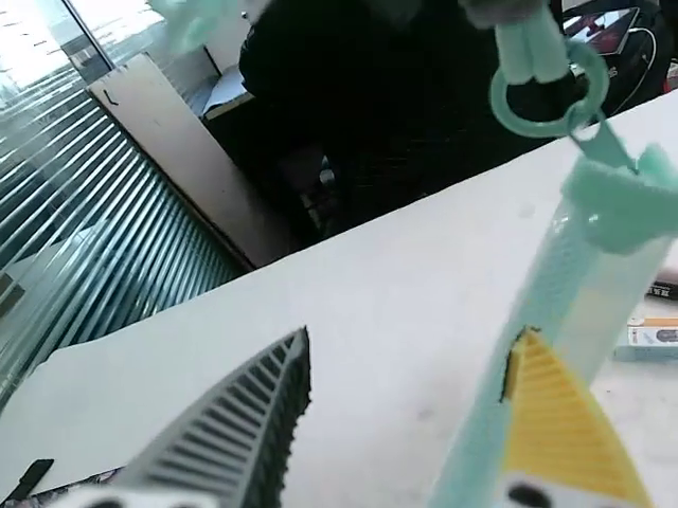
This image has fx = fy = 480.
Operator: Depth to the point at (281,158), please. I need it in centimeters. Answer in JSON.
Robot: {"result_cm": 169.8}
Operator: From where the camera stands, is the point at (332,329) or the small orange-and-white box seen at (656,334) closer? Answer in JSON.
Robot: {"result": "small orange-and-white box seen at (656,334)"}
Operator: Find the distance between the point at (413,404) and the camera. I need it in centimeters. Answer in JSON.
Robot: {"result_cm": 33.8}
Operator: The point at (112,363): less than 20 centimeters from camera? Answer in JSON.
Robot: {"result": false}
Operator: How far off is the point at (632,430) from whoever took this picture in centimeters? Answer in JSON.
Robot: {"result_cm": 26.5}
